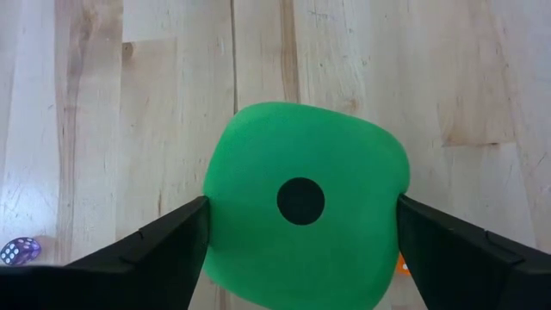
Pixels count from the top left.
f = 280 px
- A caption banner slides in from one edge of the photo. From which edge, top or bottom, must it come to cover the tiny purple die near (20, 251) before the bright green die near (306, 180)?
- bottom
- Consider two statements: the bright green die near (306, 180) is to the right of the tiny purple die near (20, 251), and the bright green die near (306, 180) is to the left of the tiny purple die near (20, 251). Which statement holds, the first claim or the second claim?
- the first claim
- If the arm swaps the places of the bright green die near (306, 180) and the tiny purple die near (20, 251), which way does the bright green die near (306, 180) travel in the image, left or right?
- left
